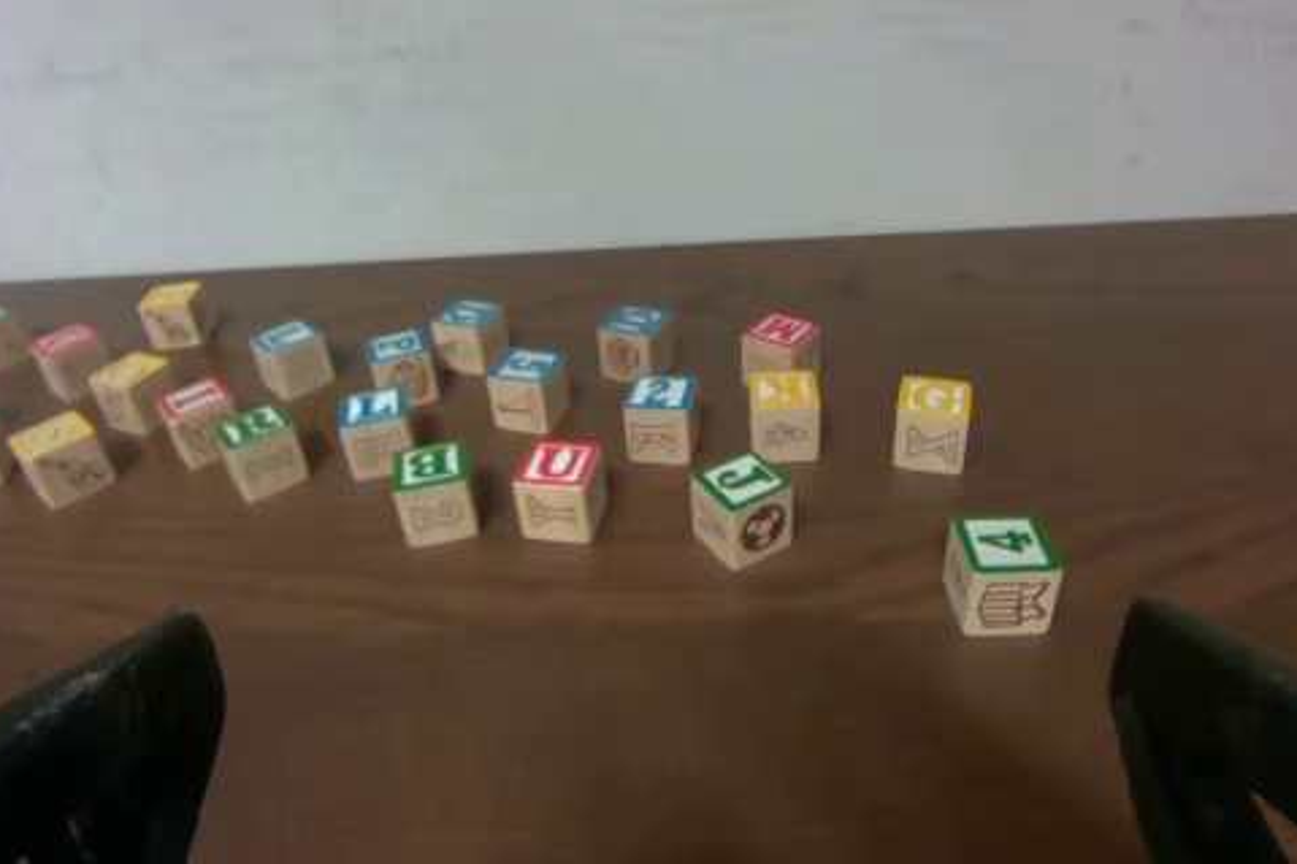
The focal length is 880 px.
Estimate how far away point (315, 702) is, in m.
0.305
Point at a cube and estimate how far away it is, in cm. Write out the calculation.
Position in the image: (1000, 564)
Endpoints: (1003, 518), (1003, 635)
Size in the image = 635 - 518 = 117 px
Actual size: about 4.0 cm
Depth = focal length * actual size / size in the image = 880 * 4.0 / 117 = 30.1 cm
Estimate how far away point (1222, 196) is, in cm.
59.6
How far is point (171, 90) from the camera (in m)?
0.580
